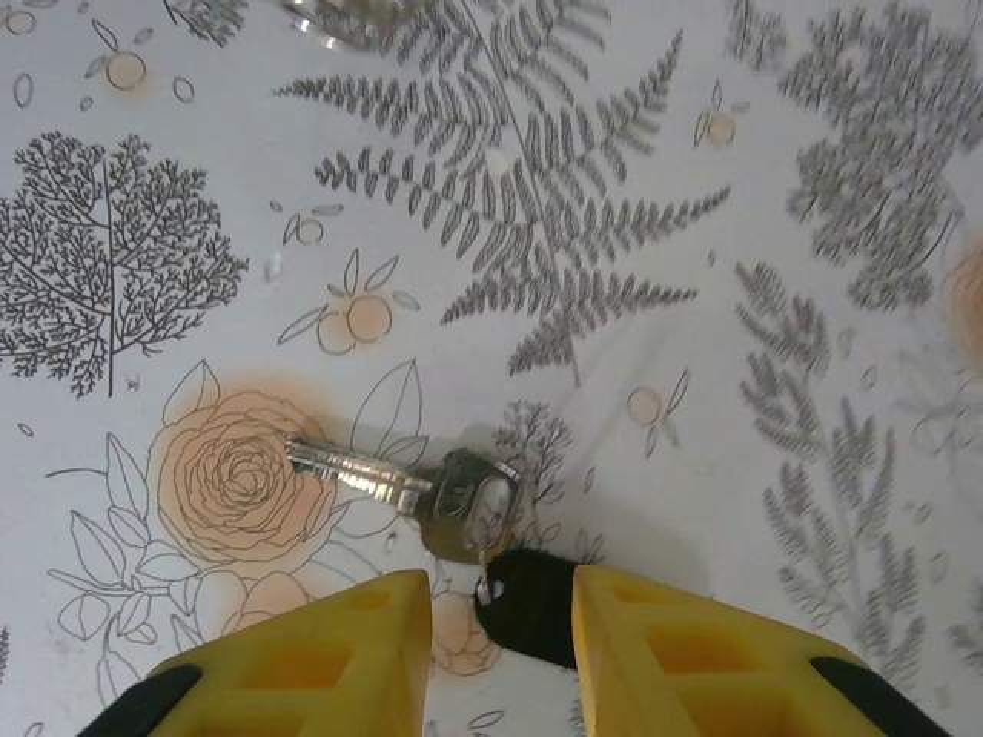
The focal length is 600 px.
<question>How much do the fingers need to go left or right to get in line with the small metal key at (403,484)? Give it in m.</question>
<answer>left by 0.02m</answer>
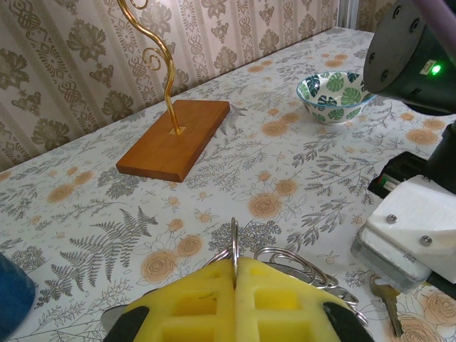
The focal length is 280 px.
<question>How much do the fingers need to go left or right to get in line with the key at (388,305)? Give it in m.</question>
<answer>right by 0.14m</answer>
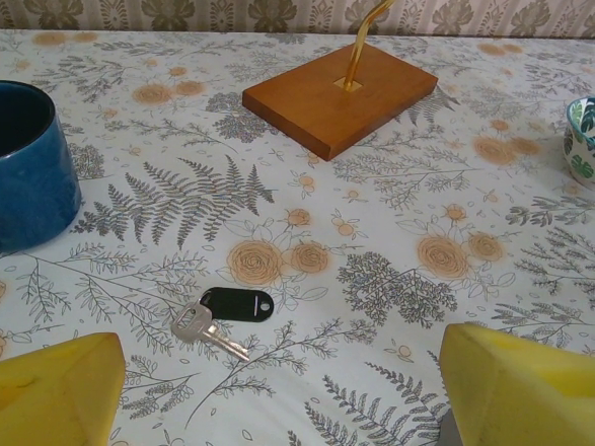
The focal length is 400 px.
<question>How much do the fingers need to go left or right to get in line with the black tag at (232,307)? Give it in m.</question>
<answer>left by 0.03m</answer>
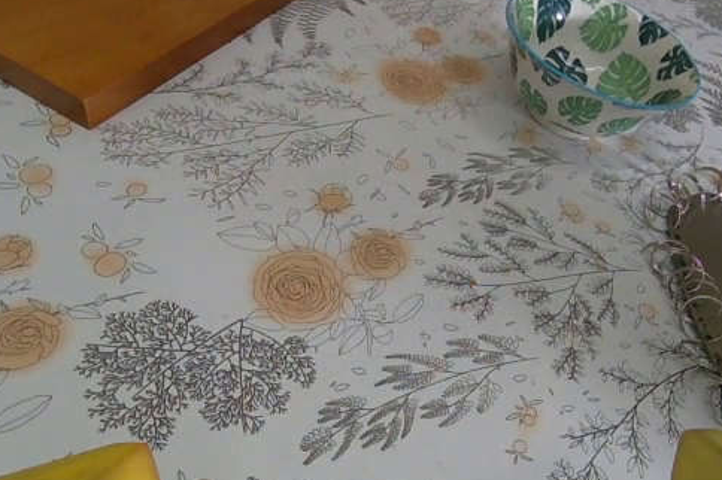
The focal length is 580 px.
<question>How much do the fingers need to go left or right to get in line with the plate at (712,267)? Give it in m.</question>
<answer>right by 0.16m</answer>
